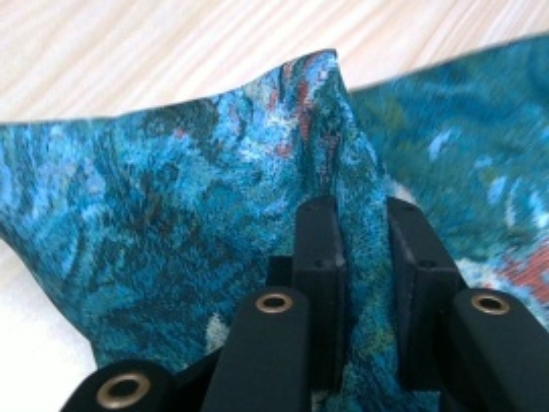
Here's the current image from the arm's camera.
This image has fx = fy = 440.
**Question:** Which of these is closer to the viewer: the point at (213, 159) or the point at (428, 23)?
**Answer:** the point at (213, 159)

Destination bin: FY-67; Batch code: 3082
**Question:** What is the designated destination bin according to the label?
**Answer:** Bin FY-67

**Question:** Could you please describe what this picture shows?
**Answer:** The picture shows the black fingers of a gripper around a raised fold of multicoloured, mainly blue-green patterned fabric on a pale wood-grain surface.

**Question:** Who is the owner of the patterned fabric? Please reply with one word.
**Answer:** Unknown

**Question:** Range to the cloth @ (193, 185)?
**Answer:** roughly 4.7 in

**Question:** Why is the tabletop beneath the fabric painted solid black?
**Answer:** The tabletop is not black; it has a pale, light wood-grain surface.

